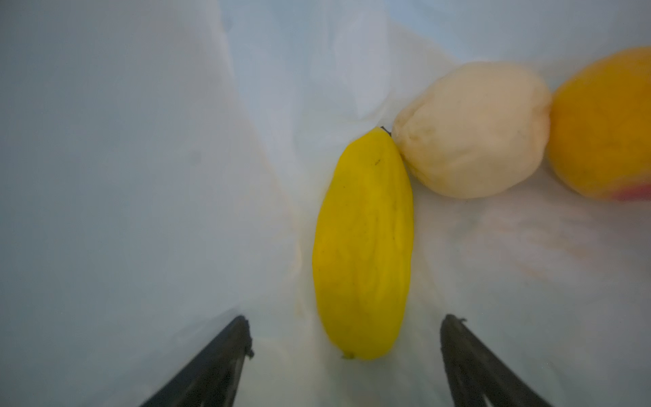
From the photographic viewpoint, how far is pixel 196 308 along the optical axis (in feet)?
0.569

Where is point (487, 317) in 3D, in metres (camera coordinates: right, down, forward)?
(0.075, 0.059, 0.118)

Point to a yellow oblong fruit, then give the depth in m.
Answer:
[363, 253], 0.107 m

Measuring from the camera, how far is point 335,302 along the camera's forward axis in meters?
0.108

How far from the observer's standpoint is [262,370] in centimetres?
13.9

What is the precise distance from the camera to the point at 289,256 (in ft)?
0.559

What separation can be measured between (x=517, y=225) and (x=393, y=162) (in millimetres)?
81

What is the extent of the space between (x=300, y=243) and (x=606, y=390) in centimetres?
16.8

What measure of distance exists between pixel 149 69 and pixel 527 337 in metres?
0.436

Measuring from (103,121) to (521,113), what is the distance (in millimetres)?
436

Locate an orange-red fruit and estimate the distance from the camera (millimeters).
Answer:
(606, 126), 95 millimeters

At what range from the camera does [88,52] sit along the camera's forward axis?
25.8cm

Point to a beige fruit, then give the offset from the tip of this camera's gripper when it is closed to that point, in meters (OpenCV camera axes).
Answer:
(472, 130), offset (0.062, -0.080, 0.014)

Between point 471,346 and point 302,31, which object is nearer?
point 471,346

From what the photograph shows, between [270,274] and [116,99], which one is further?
[116,99]

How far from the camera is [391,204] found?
0.119 meters

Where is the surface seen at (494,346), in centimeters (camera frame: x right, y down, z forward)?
(7.4, 7.0, 11.2)

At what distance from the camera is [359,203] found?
115 millimetres

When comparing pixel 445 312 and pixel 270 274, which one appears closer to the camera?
pixel 445 312

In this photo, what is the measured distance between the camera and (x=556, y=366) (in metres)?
0.102
